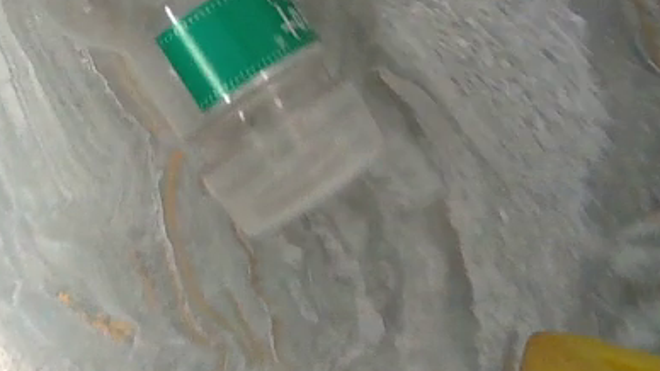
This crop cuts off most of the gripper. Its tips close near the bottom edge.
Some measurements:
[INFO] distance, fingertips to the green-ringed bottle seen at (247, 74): 6.1 cm
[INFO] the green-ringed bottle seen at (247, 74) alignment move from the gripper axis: left: 0.1 cm, up: 2.2 cm
